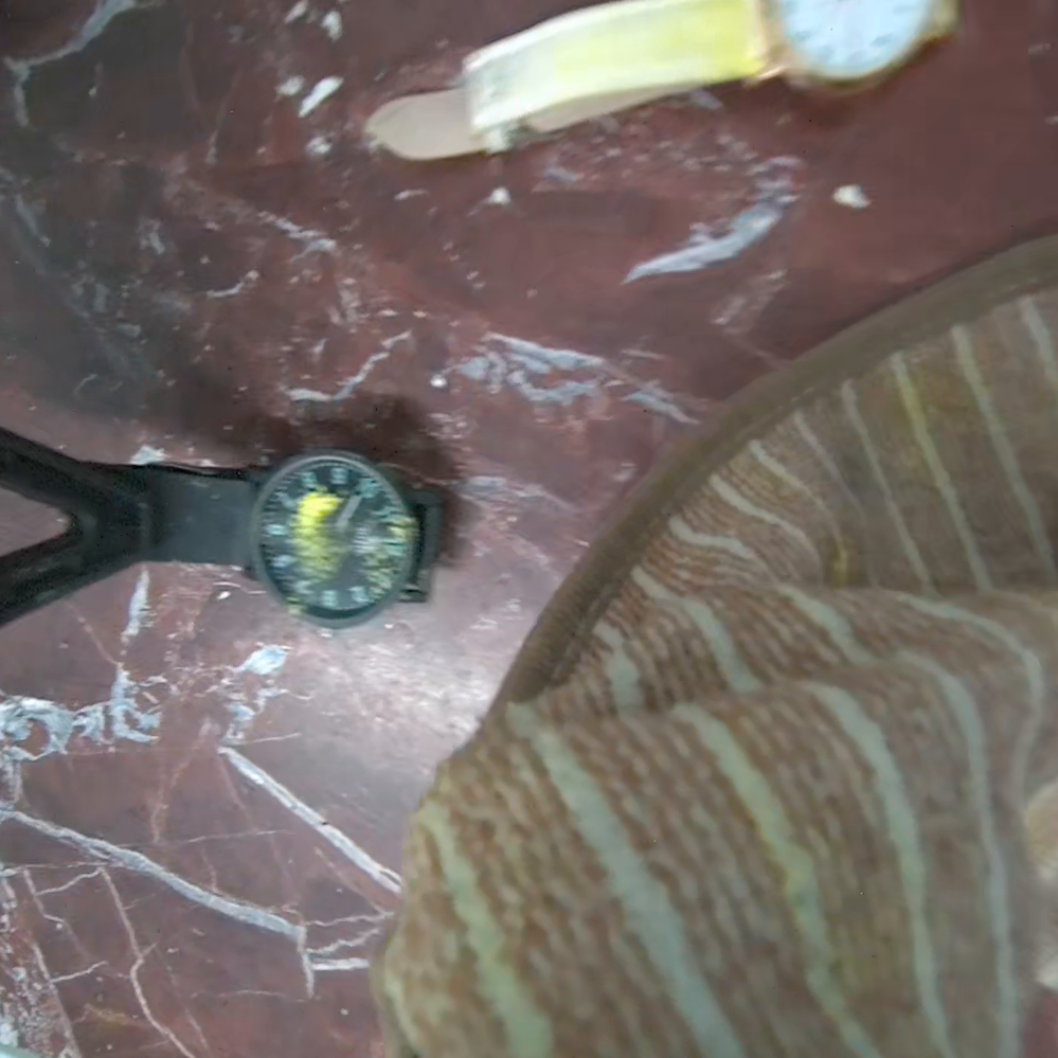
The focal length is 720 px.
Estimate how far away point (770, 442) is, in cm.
15.9
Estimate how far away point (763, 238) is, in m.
0.154
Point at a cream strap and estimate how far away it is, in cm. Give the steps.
Location: (601, 58)
Opposite edges: (369, 129), (764, 15)
Apparent size = sqrt((764 - 369)**2 + (129 - 15)**2) = 411 px
Physical size ~ 8.5 cm
Depth = focal length * physical size / apparent size = 720 * 8.5 / 411 = 14.9 cm
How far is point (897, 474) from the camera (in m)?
0.152
